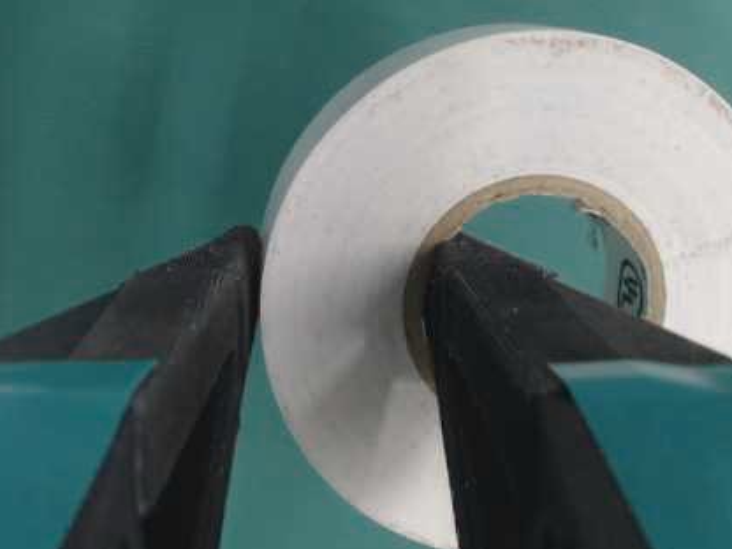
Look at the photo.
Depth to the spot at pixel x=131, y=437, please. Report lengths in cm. ~8.8 cm
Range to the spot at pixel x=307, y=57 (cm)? ~21.6 cm
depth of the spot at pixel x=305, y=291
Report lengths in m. ~0.143 m
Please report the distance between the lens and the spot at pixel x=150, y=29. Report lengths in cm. ~20.9 cm
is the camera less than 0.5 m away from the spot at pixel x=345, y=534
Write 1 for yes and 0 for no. 1
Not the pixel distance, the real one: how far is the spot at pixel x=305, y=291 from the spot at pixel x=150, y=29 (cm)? ~8.9 cm
